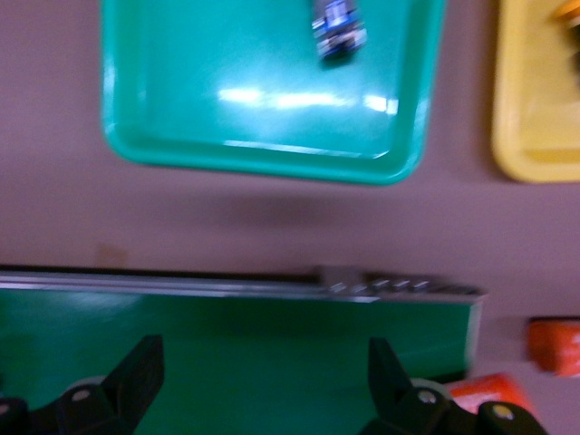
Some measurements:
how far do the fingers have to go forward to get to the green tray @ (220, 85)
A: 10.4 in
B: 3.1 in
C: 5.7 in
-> C
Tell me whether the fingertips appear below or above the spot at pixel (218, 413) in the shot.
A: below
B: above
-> B
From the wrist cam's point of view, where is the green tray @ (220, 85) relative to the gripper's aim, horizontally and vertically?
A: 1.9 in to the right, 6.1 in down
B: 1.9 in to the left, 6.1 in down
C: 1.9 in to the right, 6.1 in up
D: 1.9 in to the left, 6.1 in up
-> D
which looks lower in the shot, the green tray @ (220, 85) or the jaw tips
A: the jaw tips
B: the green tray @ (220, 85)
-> A
